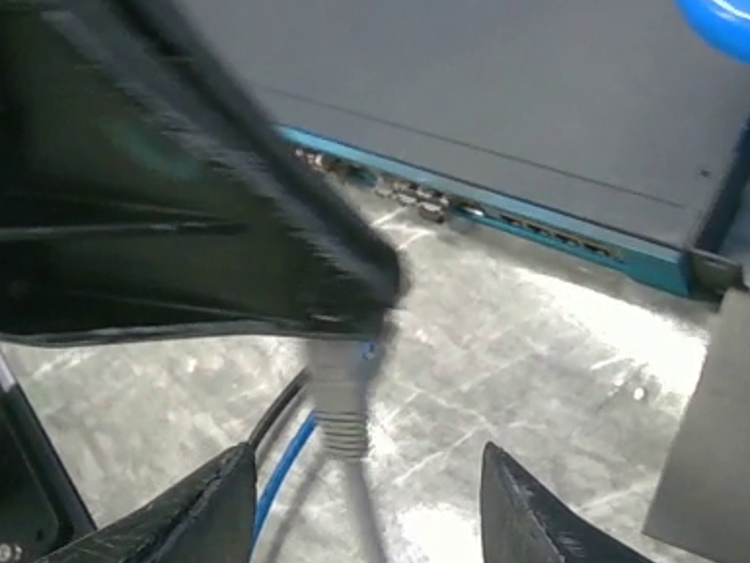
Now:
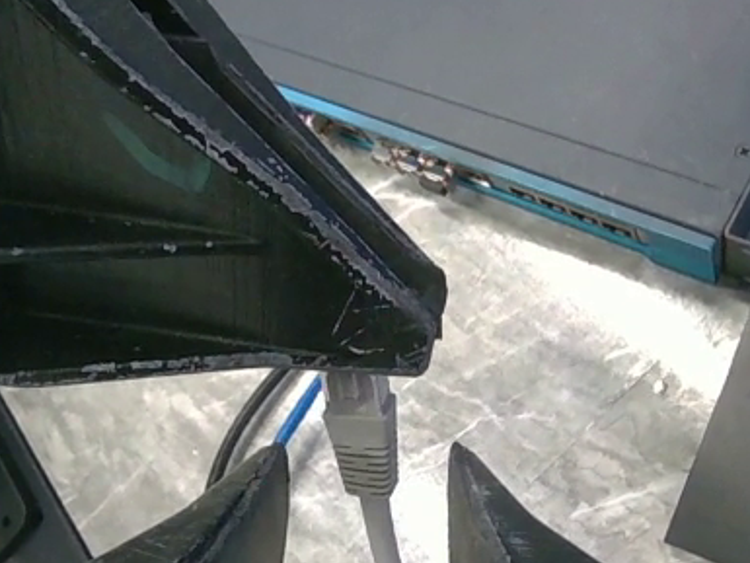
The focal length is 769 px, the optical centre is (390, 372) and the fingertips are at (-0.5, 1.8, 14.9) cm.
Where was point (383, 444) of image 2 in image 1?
[354, 409]
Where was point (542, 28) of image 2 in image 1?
[524, 71]
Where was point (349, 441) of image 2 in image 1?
[327, 407]
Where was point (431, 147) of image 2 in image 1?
[427, 179]
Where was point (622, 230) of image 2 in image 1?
[601, 250]
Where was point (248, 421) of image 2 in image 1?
[263, 436]
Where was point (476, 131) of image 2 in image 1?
[466, 164]
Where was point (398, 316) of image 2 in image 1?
[356, 286]
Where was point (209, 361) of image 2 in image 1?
[200, 327]
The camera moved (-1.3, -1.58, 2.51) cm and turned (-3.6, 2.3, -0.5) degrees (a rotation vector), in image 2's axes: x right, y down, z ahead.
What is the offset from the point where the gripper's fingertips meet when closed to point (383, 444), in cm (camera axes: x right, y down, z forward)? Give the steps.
In image 1: (354, 409)
Lens distortion: small
Without the rotation = (354, 409) rotated by (3.6, -2.3, 0.5) degrees = (323, 360)
Disparity in y = 360 - 444 = -84 px
Pixels from centre = 360 - 372 = -12 px
Depth = (focal length * move down - pixels from centre * move ahead) / disparity = (769 * (-1.58) - (-12) * 2.51) / (-84) = (-1215.02 - (-30.12)) / (-84) = -1184.9 / (-84) = 14.1 cm
Right of the camera = (x - centre x) * depth / focal length = (383 - 390) * 14.1 / 769 = -0.1 cm
Down from the camera = (y - centre y) * depth / focal length = (444 - 372) * 14.1 / 769 = 1.3 cm
From the fingertips = (right, down, depth) - fingertips = (-0.1, 1.3, 14.1) - (-0.5, 1.8, 14.9) = (0.4, -0.5, -0.8) cm
Between the fingers? yes
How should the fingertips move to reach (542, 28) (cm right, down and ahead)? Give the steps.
In image 1: (524, 71)
Lens distortion: small
Without the rotation = (524, 71) rotated by (3.6, -2.3, 0.5) degrees = (498, 17)
Disparity in x = 498 - 542 = -44 px
Pixels from centre = 498 - 390 = 108 px
Depth = (focal length * move right - pixels from centre * move ahead) / disparity = (769 * (-1.3) - 108 * 2.51) / (-44) = (-999.7 - 271.08) / (-44) = -1270.78 / (-44) = 28.9 cm
Right of the camera = (x - centre x) * depth / focal length = (542 - 390) * 28.9 / 769 = 5.7 cm
Down from the camera = (y - centre y) * depth / focal length = (28 - 372) * 28.9 / 769 = -12.9 cm
From the fingertips = (right, down, depth) - fingertips = (5.7, -12.9, 28.9) - (-0.5, 1.8, 14.9) = (6.2, -14.7, 14.0) cm
Between the fingers? no
